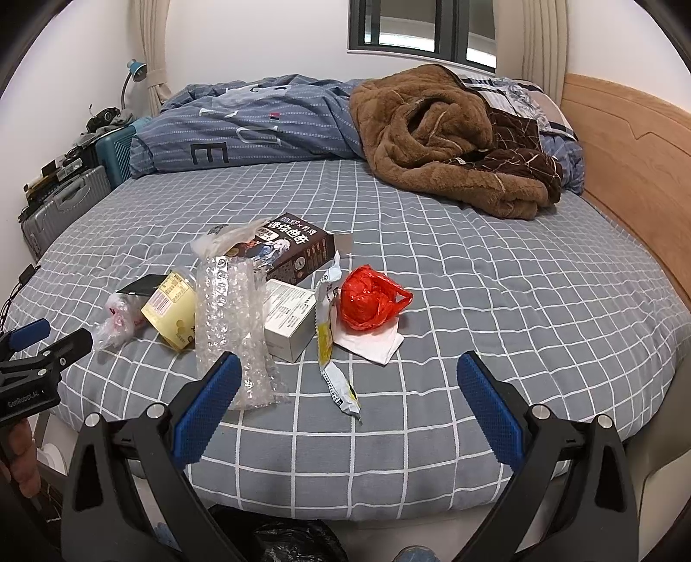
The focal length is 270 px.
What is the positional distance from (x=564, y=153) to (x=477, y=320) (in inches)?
37.66

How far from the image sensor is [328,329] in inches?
8.98

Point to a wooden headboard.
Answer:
(630, 164)

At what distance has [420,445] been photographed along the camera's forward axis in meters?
0.20

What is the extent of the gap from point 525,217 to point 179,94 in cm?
147.0

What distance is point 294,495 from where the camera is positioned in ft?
0.55

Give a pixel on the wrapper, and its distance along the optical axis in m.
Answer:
[324,343], 0.230 m

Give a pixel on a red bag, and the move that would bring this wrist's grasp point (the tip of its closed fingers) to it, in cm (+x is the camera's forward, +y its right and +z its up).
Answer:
(366, 301), offset (13.6, 1.3, 1.7)

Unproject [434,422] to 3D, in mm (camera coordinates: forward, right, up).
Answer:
(210, 75, -128)

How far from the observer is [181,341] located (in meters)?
0.23

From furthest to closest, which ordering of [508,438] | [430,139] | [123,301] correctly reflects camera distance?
[430,139], [123,301], [508,438]

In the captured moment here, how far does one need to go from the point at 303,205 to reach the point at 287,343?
1.279ft

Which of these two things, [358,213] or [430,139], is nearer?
[358,213]

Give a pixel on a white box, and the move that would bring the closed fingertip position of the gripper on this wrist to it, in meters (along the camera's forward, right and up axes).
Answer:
(287, 320), offset (0.120, -0.063, -0.001)

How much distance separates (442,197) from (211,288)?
22.33 inches

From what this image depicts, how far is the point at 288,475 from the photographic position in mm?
175

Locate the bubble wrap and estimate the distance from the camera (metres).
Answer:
[231, 320], 0.215 metres

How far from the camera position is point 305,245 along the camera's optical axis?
33.5 centimetres

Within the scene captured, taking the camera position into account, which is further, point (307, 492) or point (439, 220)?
point (439, 220)

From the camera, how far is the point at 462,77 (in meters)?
0.82

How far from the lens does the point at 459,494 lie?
0.17 meters

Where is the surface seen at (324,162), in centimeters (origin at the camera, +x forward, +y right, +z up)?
(80.8, -8.9, 38.9)
